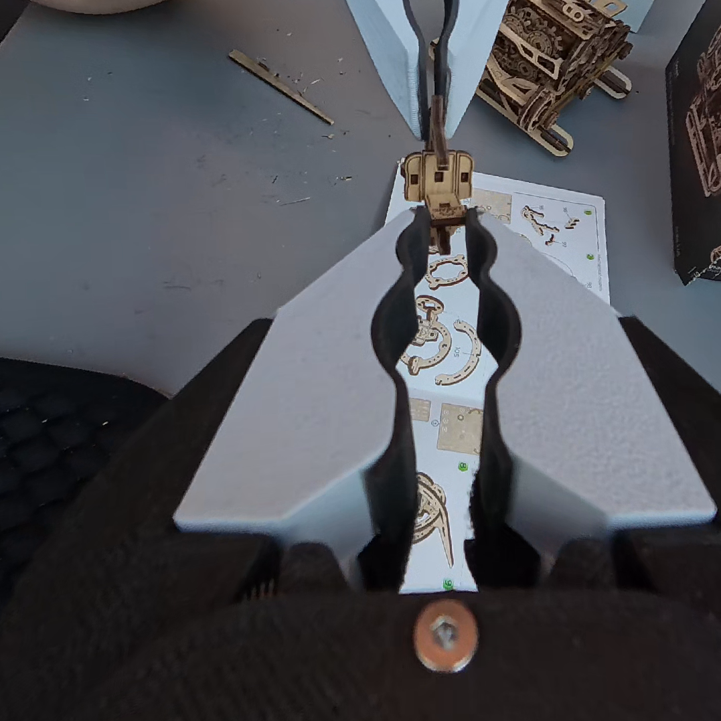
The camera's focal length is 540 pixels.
I'd like to know which is nearer the camera: the partly built wooden model at (550, 49) or the strip at (279, 85).
the partly built wooden model
Given the assembly at (437, 177) and point (397, 565), return the one closer to the camera.
The assembly at (437, 177) is in front.
So how much further back is point (355, 271) than point (258, 537), then? (in millimeters)
My estimate is 38 mm.
Farther one, point (377, 309) or point (595, 274)?
Point (595, 274) sits farther back.
Given point (553, 503) and point (699, 61), return the one closer to the camera.
Going with point (553, 503).
Please estimate how far the assembly at (437, 177) lies from the strip at (279, 85). (in millimeters)
My estimate is 268 mm.
Roughly how far is the partly built wooden model at (550, 49) from point (595, 274) in the actual scene? (in millimeters)
I'd say 150 mm.
